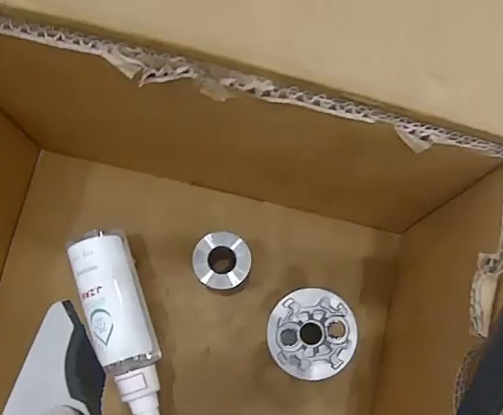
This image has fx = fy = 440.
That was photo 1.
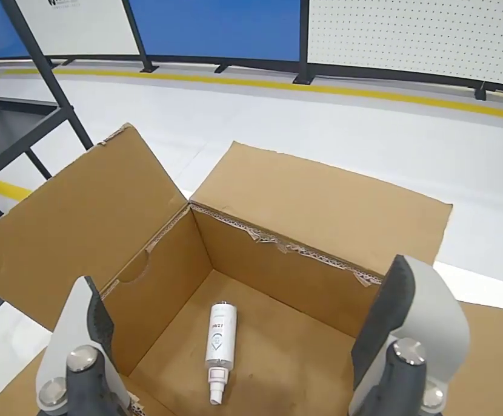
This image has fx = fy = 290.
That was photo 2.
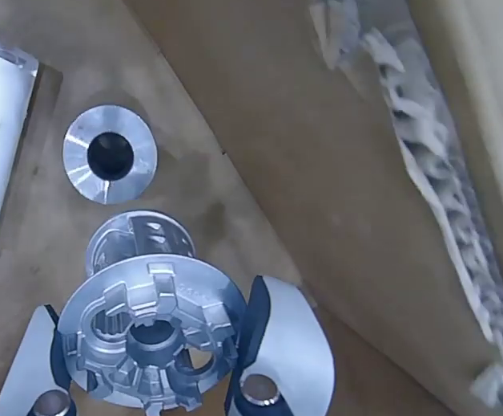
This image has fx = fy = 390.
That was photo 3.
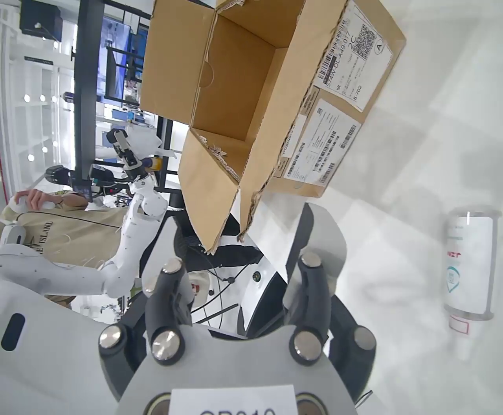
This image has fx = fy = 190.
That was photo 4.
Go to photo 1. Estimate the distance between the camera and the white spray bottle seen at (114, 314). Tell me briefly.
About 30 centimetres.
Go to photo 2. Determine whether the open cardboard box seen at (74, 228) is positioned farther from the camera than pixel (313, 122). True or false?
false
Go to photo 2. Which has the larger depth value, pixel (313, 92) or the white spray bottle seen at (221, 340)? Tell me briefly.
I think pixel (313, 92).
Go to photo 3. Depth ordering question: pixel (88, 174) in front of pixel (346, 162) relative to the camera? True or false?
false
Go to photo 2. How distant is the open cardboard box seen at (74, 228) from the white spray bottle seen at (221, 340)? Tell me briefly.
Somewhere around 23 centimetres.
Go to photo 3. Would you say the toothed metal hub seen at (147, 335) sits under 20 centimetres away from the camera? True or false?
true
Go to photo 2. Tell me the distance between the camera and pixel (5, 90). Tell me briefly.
Maybe 298 centimetres.
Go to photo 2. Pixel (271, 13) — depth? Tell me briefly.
The camera is 217 centimetres from pixel (271, 13).
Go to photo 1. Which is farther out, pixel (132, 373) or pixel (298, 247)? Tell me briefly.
Pixel (298, 247), by depth.
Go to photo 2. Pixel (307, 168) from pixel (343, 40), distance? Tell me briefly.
That's roughly 204 centimetres.
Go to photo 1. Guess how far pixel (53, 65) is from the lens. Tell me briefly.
Looks like 25 centimetres.
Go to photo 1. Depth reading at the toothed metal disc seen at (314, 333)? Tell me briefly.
That's 32 centimetres.
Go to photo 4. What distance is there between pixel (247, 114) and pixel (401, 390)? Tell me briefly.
The distance is about 57 centimetres.
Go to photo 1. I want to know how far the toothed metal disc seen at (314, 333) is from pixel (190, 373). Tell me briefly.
10 centimetres or so.
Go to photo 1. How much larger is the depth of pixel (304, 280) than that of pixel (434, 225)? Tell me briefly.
Depth difference is 5 centimetres.
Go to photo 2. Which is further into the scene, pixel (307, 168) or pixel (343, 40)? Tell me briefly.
Pixel (343, 40), I'd say.
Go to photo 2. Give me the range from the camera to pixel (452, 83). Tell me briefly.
About 200 centimetres from the camera.
